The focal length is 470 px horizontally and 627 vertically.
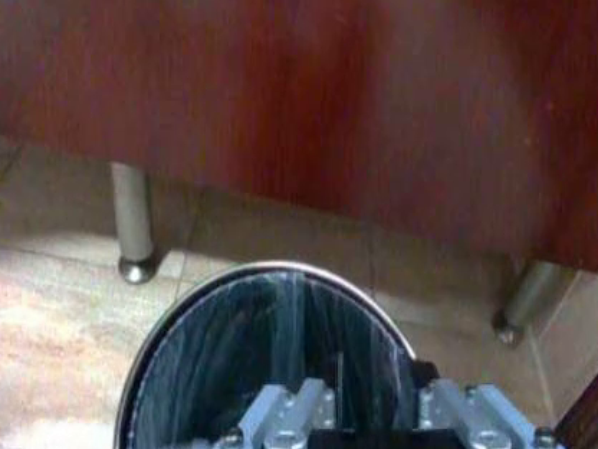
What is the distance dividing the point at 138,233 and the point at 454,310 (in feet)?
1.686

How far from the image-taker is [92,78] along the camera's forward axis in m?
0.509

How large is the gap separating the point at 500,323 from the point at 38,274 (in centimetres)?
71.7

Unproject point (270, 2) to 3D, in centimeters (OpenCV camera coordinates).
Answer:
(-2.5, -15.8, 44.8)

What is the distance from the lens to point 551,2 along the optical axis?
420 mm

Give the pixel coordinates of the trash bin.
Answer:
(173,333)

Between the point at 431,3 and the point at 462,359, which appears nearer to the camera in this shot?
the point at 431,3

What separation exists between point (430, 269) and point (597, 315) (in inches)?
11.04

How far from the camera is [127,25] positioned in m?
0.474

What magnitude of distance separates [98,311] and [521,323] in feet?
2.142

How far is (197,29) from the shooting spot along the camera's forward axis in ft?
1.540

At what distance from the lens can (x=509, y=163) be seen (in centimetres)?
51.9

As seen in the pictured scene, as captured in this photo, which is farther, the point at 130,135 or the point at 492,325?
the point at 492,325

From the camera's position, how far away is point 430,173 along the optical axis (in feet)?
1.751

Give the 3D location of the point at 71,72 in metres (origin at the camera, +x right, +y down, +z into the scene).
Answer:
(-0.234, -0.118, 0.508)

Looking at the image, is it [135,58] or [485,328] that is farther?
[485,328]

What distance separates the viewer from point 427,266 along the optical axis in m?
0.832

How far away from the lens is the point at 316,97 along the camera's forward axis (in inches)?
19.54
